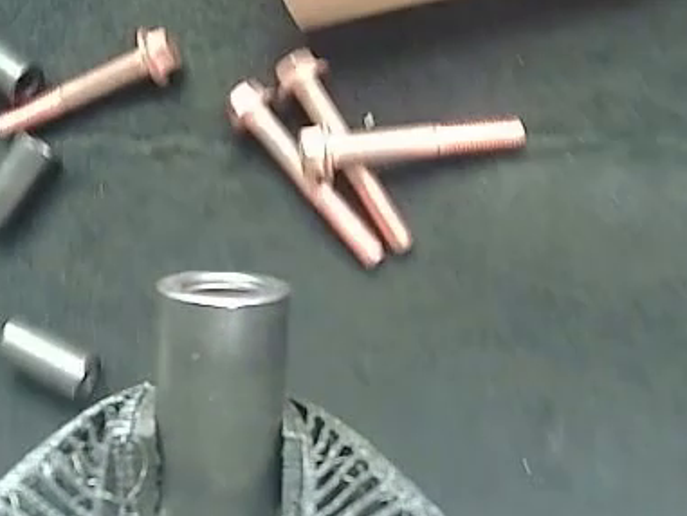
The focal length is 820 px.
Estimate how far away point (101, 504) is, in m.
0.105
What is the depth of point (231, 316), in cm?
11.3
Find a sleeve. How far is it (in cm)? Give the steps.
Pixel: (222, 352)
Edge pixels: (155, 405), (283, 408)
Size in pixels = √((283 − 155)² + (408 − 405)²) = 128 px
Real size ≈ 1.9 cm
Depth = focal length × real size ÷ size in pixels = 820 × 1.9 ÷ 128 = 12.2 cm
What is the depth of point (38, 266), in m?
0.322
